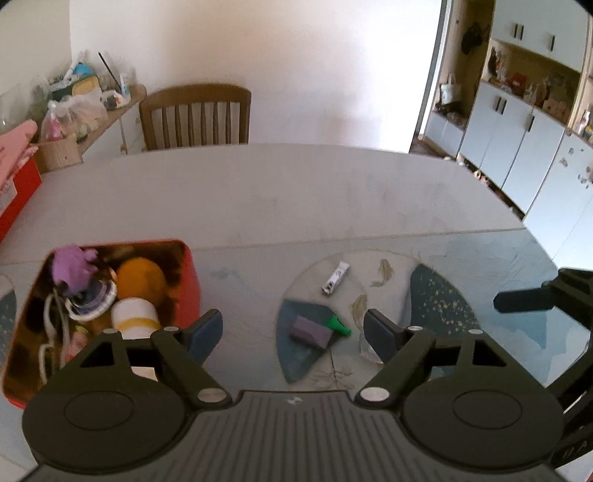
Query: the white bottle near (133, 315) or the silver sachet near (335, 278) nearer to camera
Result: The white bottle
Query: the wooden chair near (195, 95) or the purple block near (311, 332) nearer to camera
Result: The purple block
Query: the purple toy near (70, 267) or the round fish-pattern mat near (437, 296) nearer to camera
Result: The purple toy
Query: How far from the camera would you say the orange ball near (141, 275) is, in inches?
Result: 8.8 in
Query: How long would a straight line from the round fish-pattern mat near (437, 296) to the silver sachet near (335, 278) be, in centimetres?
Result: 13.4 cm
